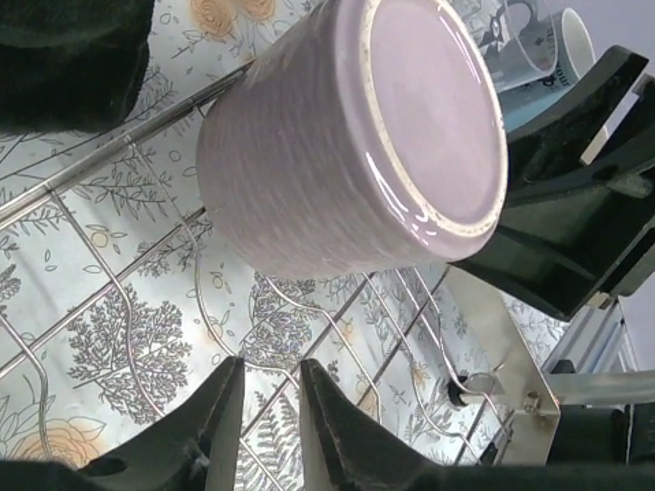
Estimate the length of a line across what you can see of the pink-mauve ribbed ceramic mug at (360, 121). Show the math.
Real span ≈ 11.8 cm
Edges: (198, 143), (497, 104)
Span in the image = √((497 − 198)² + (143 − 104)²) = 302 px
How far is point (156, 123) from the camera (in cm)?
26.3
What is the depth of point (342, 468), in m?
0.077
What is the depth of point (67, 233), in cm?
22.6
